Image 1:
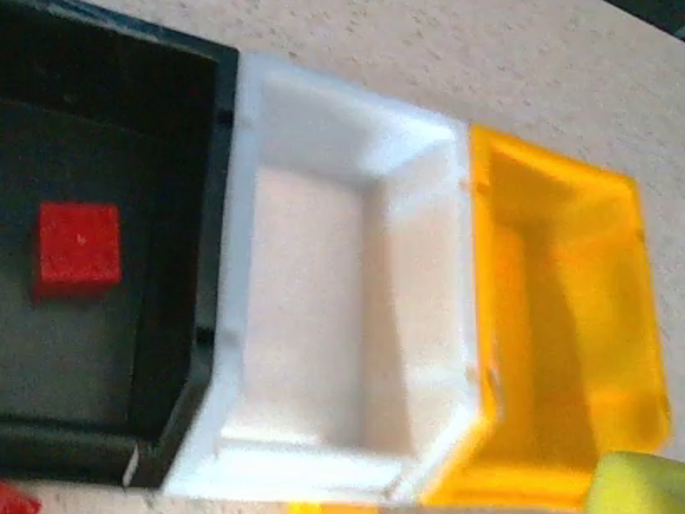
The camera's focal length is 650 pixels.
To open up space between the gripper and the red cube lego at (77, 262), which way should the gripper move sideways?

right

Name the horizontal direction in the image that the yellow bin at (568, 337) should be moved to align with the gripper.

left

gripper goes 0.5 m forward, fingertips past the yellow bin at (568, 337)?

yep

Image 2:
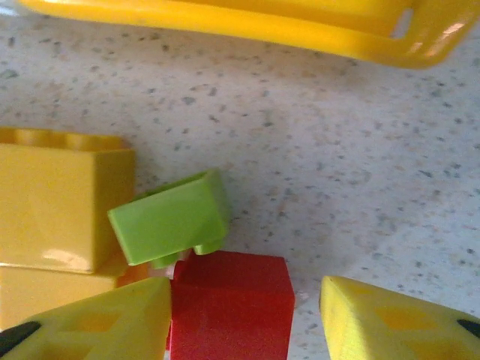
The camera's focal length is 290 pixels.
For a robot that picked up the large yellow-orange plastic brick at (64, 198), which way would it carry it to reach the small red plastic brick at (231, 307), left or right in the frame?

right

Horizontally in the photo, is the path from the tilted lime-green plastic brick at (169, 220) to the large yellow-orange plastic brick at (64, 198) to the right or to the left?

left

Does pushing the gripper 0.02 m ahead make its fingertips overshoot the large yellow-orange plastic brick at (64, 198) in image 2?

yep

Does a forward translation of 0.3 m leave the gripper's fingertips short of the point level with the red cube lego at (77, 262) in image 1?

nope

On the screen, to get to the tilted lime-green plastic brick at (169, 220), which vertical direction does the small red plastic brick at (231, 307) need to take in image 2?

up

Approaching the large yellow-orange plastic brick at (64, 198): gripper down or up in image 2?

up

